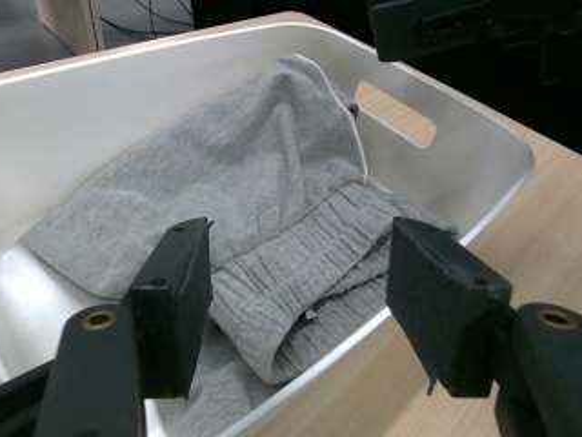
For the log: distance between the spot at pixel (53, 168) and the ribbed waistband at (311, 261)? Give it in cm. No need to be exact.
approx. 16 centimetres

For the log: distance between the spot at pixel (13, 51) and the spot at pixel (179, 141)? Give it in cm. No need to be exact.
approx. 196 centimetres

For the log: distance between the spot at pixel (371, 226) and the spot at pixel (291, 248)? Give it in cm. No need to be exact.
approx. 5 centimetres

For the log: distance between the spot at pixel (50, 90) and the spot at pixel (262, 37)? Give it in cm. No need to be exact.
approx. 15 centimetres

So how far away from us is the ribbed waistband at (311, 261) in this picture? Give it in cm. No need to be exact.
approx. 22 centimetres

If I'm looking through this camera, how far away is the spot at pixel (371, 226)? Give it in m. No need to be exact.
approx. 0.23 metres

